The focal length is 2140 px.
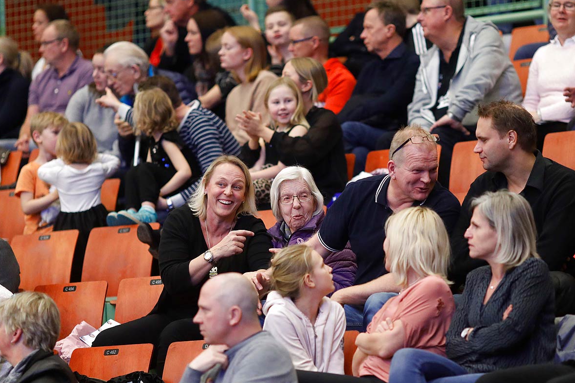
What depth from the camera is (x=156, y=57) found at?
15638mm

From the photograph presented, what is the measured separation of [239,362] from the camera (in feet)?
20.4

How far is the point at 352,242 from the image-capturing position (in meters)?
8.54

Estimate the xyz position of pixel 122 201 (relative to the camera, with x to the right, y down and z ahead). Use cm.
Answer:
(-95, 6, 1236)

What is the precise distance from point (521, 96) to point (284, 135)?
1610 millimetres

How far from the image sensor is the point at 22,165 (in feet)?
45.9

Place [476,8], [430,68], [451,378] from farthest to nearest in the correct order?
1. [476,8]
2. [430,68]
3. [451,378]

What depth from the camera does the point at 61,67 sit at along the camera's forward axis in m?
14.7

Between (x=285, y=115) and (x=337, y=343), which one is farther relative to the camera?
(x=285, y=115)

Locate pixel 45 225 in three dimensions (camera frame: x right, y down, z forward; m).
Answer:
(-1.36, 0.19, 12.06)

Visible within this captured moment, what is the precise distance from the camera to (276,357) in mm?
6203

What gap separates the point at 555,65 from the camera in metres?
11.1

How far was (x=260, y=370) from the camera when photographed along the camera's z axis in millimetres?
6129

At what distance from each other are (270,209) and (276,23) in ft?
9.75

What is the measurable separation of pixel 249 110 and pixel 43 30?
371cm

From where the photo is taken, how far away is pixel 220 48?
535 inches

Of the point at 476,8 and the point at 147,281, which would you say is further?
the point at 476,8

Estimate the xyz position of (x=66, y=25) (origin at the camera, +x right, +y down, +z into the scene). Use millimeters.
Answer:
(-1515, -1138, 14663)

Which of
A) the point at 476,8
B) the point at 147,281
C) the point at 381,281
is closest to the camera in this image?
the point at 381,281

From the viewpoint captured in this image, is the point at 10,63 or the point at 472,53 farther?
the point at 10,63

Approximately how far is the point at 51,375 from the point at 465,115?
4.75 m

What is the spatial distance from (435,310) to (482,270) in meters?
0.23

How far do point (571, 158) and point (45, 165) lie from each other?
3118mm
